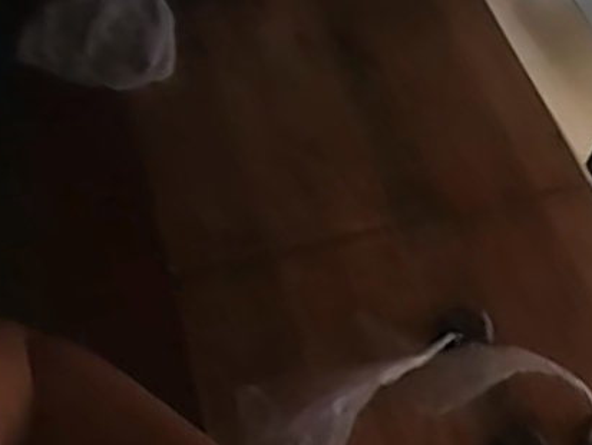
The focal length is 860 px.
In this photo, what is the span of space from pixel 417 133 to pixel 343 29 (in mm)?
130

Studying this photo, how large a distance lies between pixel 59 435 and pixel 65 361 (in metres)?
0.04

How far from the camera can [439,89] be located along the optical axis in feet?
2.84

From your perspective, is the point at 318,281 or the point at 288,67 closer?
the point at 318,281

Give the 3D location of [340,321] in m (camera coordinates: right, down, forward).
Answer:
(0.036, 0.081, 0.702)

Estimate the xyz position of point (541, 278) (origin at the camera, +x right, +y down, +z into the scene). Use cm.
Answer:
(21.2, 4.8, 73.8)

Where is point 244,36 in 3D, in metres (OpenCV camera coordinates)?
(-0.051, -0.185, 0.858)

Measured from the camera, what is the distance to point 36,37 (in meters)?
0.87

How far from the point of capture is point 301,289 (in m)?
0.72

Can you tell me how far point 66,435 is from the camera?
0.41 metres

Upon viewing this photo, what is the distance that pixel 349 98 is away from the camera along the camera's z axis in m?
0.87

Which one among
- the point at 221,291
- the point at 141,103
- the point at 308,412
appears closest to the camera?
the point at 308,412

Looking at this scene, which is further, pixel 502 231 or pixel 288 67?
pixel 288 67

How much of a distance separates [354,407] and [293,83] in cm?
36.7

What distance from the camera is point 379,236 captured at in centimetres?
75.4

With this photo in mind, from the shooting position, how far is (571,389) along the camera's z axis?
637 mm

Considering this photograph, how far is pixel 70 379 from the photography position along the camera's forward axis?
1.407 ft

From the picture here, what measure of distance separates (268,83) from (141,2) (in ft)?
0.48

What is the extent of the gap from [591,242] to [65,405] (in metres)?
0.50

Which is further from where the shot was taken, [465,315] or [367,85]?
[367,85]

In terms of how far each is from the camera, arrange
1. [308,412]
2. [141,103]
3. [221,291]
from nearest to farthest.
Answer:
[308,412], [221,291], [141,103]

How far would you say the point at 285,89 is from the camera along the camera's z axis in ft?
2.85

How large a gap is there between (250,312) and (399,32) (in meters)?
0.34
